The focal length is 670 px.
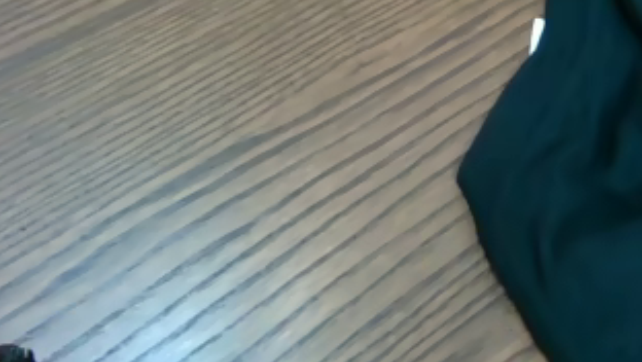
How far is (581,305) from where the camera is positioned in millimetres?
249

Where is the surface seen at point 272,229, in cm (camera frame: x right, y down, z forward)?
(-1.9, 1.9, 26.9)

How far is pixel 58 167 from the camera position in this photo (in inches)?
10.65

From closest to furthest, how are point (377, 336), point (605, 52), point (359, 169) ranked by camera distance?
point (377, 336) < point (359, 169) < point (605, 52)

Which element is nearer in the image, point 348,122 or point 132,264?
point 132,264

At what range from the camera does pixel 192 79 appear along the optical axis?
289 mm

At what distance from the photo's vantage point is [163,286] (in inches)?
10.13

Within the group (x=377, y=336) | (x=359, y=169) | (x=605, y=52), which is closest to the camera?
(x=377, y=336)

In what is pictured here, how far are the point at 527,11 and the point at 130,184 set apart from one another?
0.660 ft

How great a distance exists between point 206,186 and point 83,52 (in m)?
0.083

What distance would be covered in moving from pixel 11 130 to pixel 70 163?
0.095 ft

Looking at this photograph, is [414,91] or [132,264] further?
[414,91]

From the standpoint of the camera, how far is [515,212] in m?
0.267

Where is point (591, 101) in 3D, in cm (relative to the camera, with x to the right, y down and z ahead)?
(12.2, -3.6, 29.3)

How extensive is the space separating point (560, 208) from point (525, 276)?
0.032 metres

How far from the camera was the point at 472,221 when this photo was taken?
27.6cm

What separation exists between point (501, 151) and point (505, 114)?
2.0 centimetres

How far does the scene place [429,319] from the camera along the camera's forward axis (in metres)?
0.261

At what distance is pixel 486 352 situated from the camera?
0.846ft

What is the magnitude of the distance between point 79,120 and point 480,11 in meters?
0.189

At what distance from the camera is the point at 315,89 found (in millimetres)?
292

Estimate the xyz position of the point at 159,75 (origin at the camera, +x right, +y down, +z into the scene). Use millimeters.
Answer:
(-69, -46, 289)

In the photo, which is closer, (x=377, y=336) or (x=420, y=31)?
(x=377, y=336)
